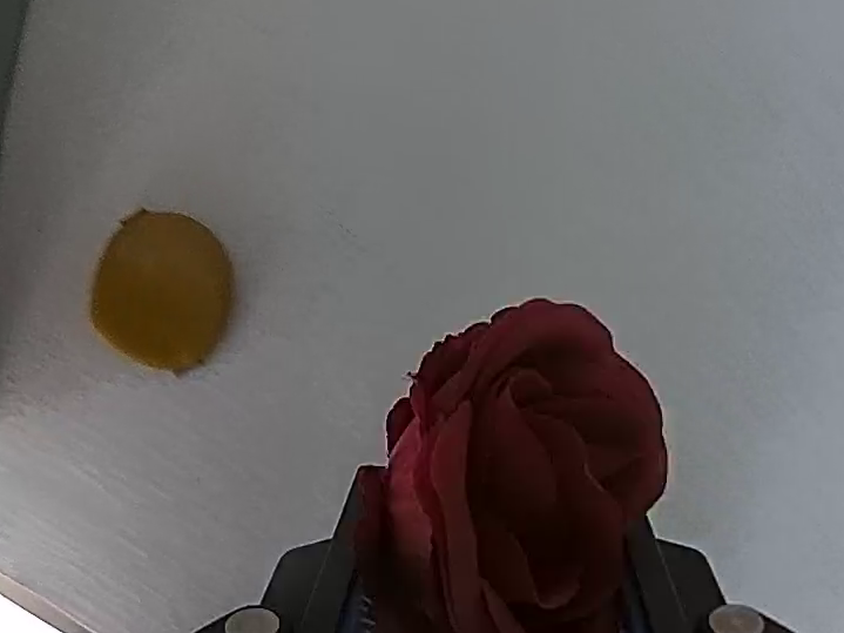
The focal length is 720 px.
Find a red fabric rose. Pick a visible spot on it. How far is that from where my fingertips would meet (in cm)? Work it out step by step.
Where the fingertips would meet: pixel (494, 505), depth: about 12.9 cm
Red fabric rose: pixel (510, 489), depth: about 9.1 cm
Forward = object depth - fingertip depth = 9.1 - 12.9 = -3.8 cm
Right of the fingertips: about 0.2 cm
Down from the fingertips: about -1.3 cm
Total distance = sqrt(forward^2 + right^2 + down^2) = sqrt((-3.8)^2 + 0.2^2 + (-1.3)^2) = 4.0 cm
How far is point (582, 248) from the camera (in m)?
0.23
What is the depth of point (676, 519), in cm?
23.3
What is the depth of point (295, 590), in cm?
8.3
